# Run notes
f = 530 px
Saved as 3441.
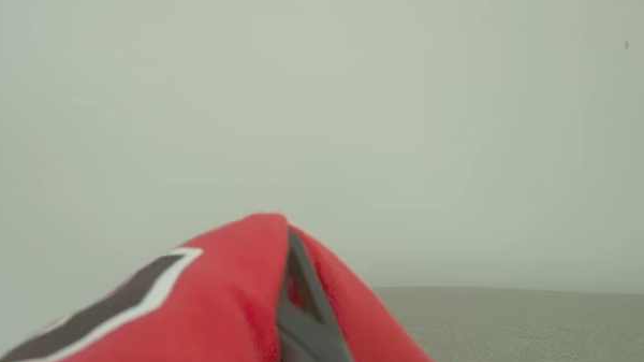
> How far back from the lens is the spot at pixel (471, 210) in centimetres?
60.6
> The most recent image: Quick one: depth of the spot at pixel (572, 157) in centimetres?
58.7
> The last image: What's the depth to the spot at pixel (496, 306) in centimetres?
48.0
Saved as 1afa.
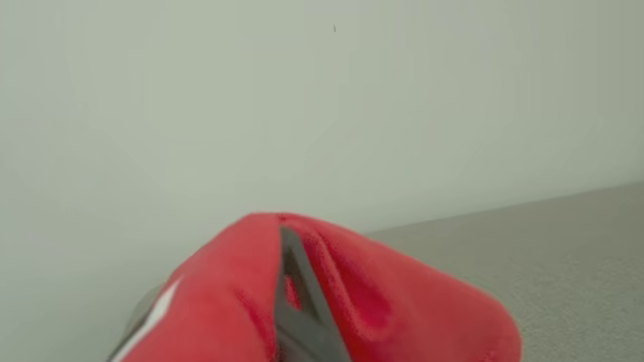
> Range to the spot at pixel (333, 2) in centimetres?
57.7
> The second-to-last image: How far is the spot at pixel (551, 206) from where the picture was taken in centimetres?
60.8
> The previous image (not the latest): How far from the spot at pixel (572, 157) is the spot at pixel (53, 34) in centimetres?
54.5
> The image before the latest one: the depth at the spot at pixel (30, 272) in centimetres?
61.4
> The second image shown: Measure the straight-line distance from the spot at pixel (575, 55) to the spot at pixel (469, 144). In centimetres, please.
17.3
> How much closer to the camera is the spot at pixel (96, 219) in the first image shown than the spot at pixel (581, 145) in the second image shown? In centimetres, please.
18.6
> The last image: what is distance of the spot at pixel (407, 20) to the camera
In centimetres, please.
63.6
